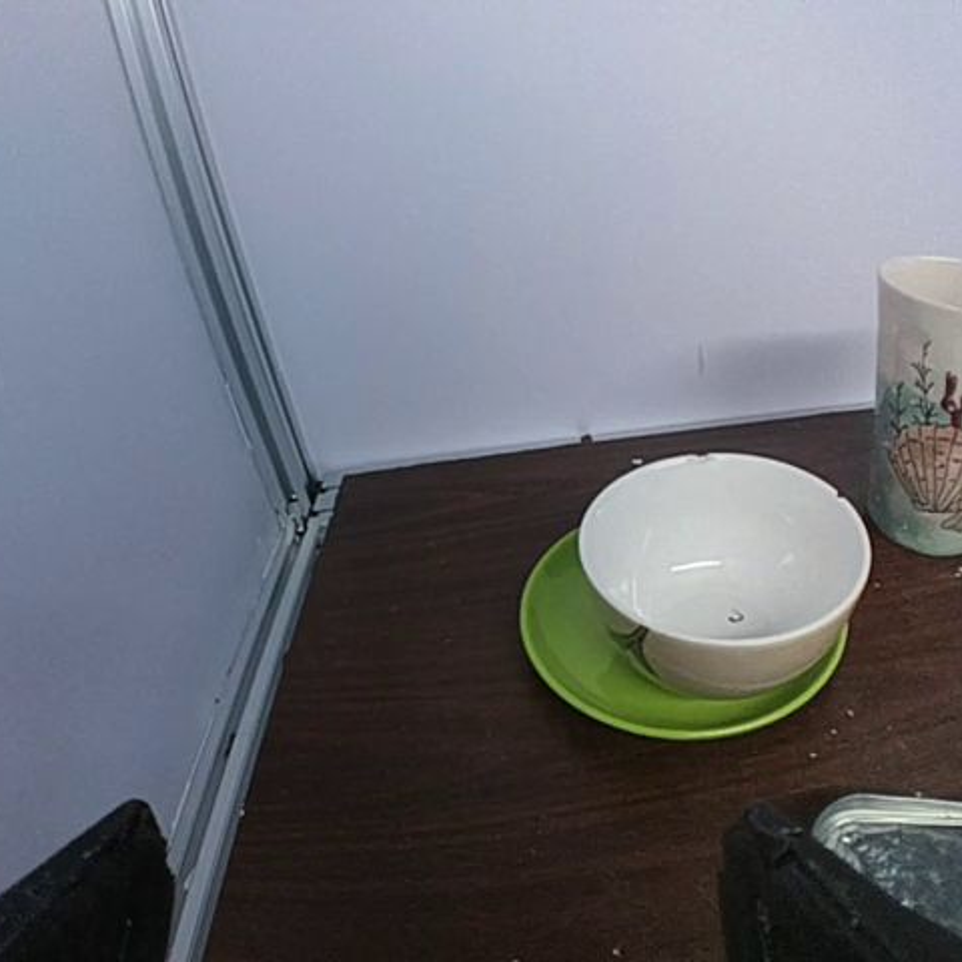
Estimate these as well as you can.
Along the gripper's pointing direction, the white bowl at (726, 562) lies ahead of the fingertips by 19.1 centimeters.
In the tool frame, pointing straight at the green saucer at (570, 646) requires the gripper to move down.
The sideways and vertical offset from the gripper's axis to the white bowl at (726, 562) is 13.0 centimeters to the right and 5.9 centimeters down.
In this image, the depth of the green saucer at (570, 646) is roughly 28.9 centimeters.
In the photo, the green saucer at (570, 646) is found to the right of the gripper.
